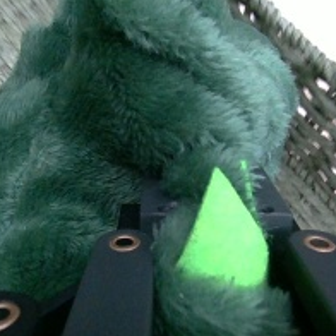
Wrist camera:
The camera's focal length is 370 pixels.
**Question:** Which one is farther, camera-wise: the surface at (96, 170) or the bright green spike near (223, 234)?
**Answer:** The surface at (96, 170) is the more distant one.

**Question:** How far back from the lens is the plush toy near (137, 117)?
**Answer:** Approximately 91 millimetres.

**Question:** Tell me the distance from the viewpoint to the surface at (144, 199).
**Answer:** I'd say 89 millimetres.

